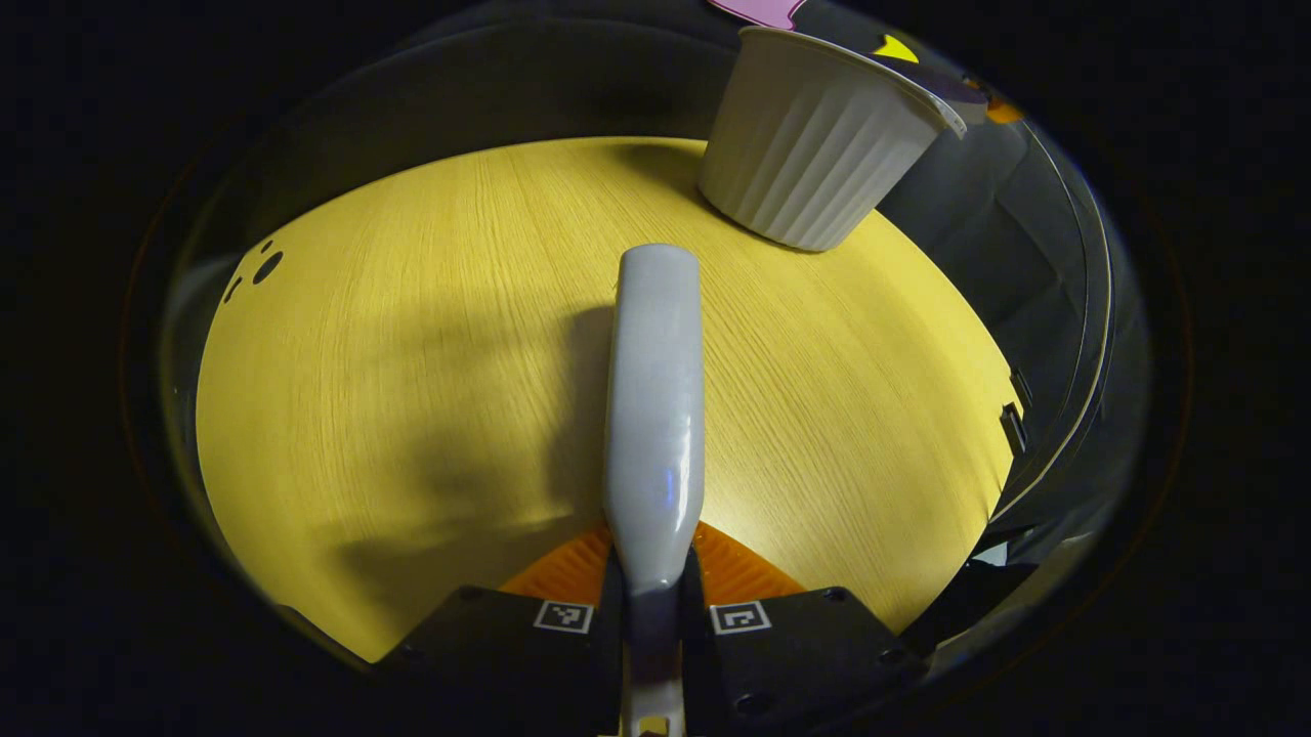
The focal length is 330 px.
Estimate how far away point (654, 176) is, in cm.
25.2
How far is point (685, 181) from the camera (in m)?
0.258
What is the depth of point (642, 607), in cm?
8.4
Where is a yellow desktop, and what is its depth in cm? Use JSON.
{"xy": [410, 358], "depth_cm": 14.1}
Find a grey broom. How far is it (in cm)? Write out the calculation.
Location: (656, 399)
Endpoints: (605, 490), (703, 490)
Size in the image = 703 - 605 = 98 px
Physical size ≈ 3.2 cm
Depth = focal length · physical size / size in the image = 330 · 3.2 / 98 = 10.8 cm
